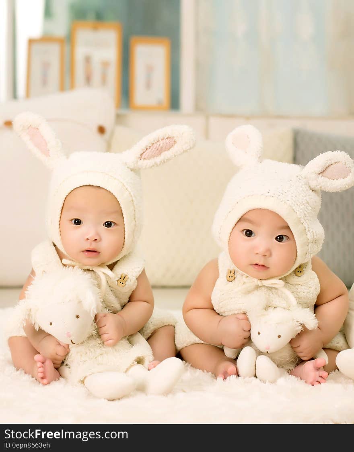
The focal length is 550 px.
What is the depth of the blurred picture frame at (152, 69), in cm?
275.8
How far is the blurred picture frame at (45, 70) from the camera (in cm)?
271.7
